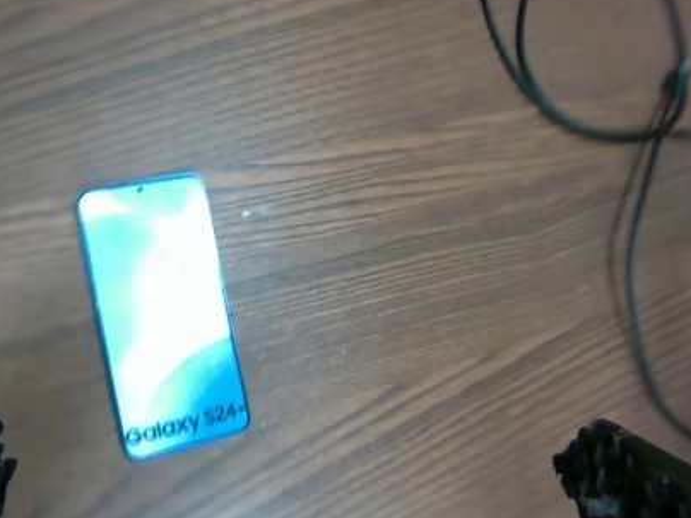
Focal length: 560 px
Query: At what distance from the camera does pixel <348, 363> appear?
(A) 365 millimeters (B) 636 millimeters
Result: (A)
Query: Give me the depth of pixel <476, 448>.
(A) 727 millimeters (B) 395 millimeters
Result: (B)
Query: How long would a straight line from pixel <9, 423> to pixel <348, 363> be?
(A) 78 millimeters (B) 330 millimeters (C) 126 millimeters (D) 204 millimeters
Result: (D)
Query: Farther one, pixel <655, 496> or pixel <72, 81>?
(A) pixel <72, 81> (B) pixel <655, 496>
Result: (A)
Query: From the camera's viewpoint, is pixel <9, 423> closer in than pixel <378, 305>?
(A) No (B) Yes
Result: (B)
